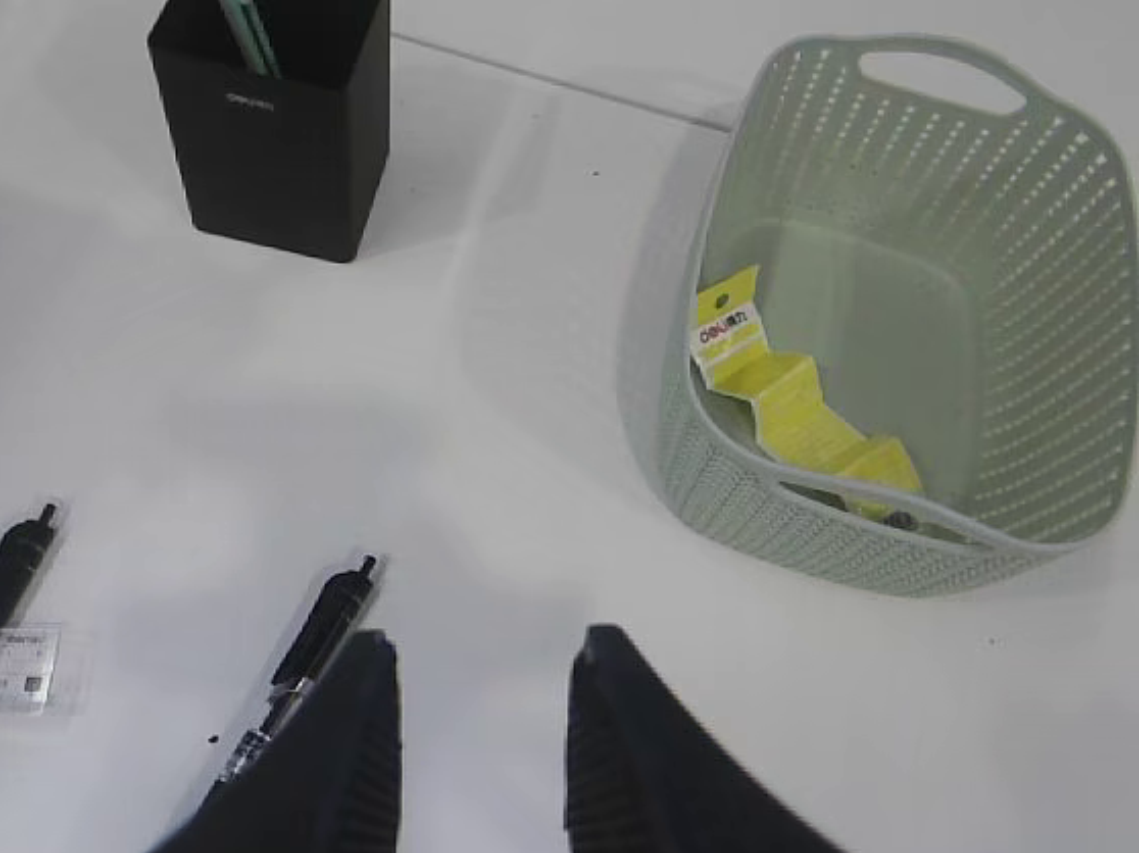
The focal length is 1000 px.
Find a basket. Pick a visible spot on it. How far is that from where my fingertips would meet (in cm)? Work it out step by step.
Where the fingertips would meet: at (479, 659), depth ≈ 12.1 cm
Basket: at (942, 243), depth ≈ 46.4 cm
Forward = object depth - fingertip depth = 46.4 - 12.1 = 34.3 cm
Right of the fingertips ≈ 20.9 cm
Down from the fingertips ≈ -12.0 cm
Straight-line distance = √(forward² + right² + down²) = √(34.3² + 20.9² + (-12.0)²) = 41.9 cm
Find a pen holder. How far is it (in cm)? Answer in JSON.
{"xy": [278, 156], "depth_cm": 39.4}
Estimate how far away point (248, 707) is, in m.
0.357
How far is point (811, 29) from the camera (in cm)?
54.2
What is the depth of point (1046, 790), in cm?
36.7
